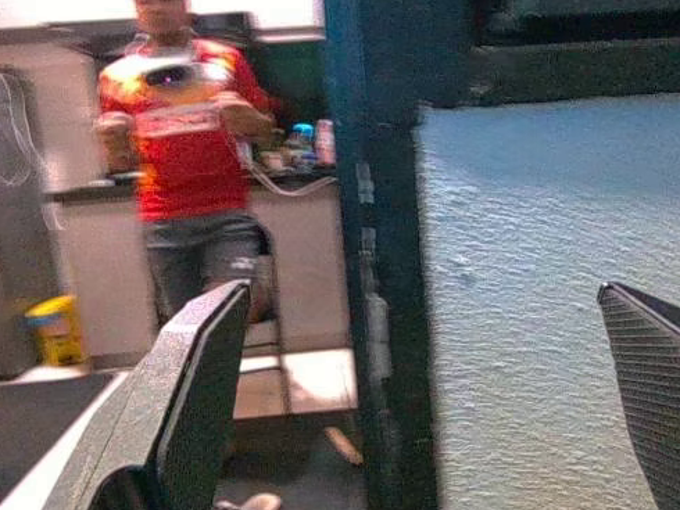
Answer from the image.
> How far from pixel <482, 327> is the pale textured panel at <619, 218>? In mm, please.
81
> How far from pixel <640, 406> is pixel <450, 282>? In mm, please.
167
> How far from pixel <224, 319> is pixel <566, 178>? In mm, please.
195
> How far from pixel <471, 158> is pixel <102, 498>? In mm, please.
206
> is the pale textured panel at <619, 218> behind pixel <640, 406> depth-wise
Yes
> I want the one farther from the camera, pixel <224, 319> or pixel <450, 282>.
pixel <450, 282>
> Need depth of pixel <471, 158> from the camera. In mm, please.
242
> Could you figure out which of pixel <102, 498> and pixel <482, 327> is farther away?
pixel <482, 327>
